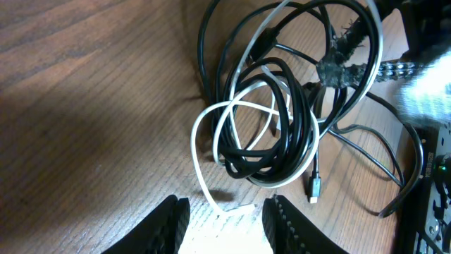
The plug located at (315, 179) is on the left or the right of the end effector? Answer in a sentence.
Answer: Compared with the jaws, the plug located at (315, 179) is off to the right.
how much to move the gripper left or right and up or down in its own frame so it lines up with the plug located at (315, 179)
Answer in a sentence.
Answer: Aligning the claw with the plug located at (315, 179) in the tool frame takes 8.9 cm to the right and 7.7 cm down.
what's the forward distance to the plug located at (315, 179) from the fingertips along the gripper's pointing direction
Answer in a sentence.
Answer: The approach depth from the fingertips to the plug located at (315, 179) is about 11.3 cm.
